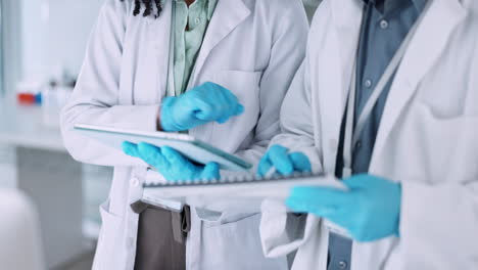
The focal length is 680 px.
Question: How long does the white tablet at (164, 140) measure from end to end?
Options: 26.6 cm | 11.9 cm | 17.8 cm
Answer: 26.6 cm

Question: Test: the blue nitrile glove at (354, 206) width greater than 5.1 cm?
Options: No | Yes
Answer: Yes

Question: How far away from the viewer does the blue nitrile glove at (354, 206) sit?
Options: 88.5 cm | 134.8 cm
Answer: 88.5 cm

